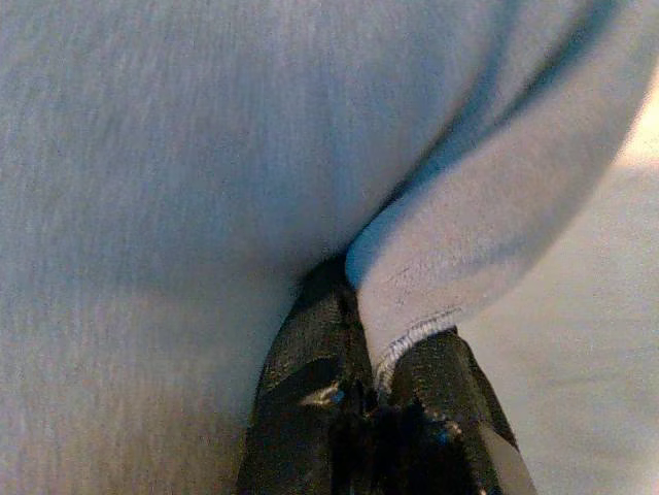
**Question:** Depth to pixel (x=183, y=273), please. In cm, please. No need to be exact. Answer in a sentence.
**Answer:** The camera sees pixel (x=183, y=273) at a depth of 7 cm.

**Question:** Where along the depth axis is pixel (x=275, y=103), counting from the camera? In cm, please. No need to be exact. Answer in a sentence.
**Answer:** Looking through the camera, pixel (x=275, y=103) is about 7 cm away.

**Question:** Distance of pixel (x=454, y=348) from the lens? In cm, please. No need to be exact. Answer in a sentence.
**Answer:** From the viewpoint of this photo, pixel (x=454, y=348) is 7 cm away.

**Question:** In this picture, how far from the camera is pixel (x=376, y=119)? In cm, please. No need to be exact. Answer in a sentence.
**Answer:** The camera's distance to pixel (x=376, y=119) comes out to 7 cm.

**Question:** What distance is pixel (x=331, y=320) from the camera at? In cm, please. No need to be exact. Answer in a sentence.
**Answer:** Pixel (x=331, y=320) lies at roughly 7 cm from the camera.

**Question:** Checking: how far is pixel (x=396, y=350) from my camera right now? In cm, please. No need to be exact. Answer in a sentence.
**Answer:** Relative to the camera, pixel (x=396, y=350) sits at a depth of 7 cm.

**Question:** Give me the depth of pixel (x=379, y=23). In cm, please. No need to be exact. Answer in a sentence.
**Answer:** Seen from the camera, pixel (x=379, y=23) lies at a depth of 7 cm.

